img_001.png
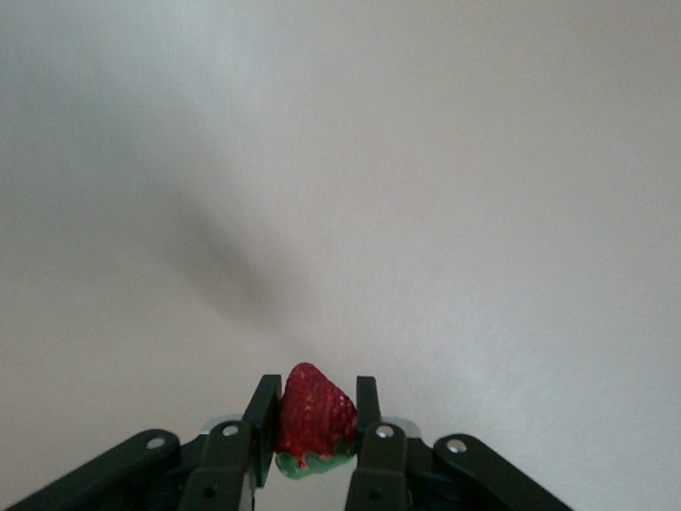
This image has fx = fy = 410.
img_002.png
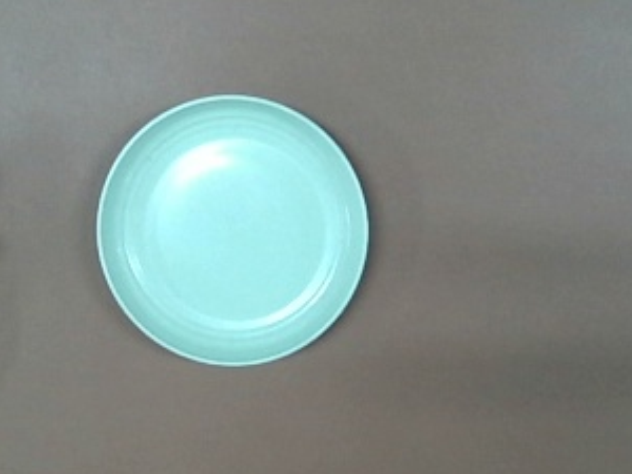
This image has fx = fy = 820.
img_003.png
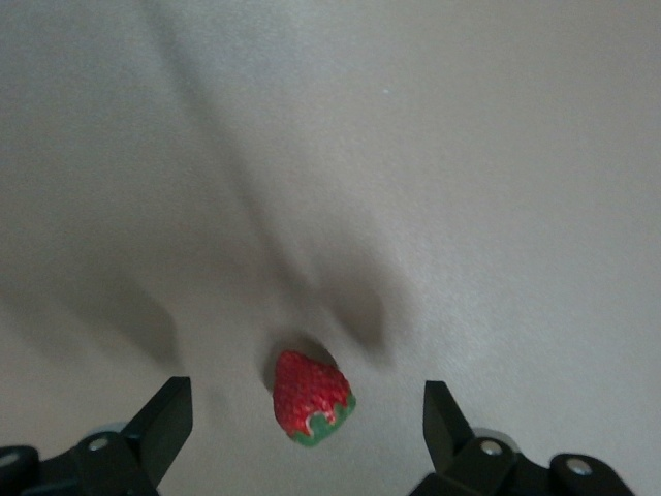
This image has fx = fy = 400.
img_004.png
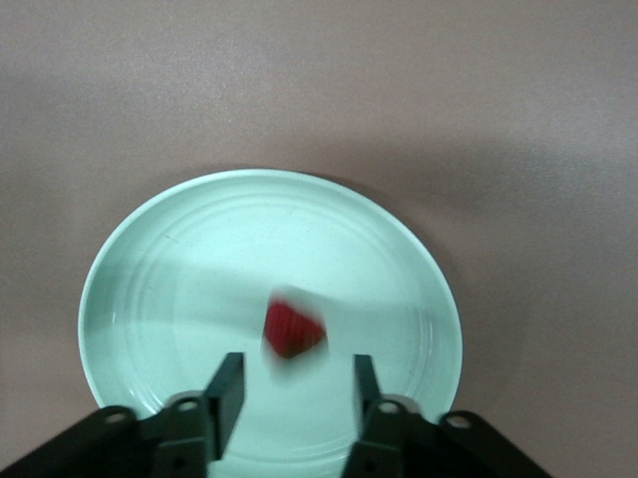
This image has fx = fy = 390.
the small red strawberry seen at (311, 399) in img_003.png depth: 153 millimetres.
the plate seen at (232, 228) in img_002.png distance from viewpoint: 617 millimetres.
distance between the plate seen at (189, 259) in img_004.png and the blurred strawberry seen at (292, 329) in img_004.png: 67 millimetres.
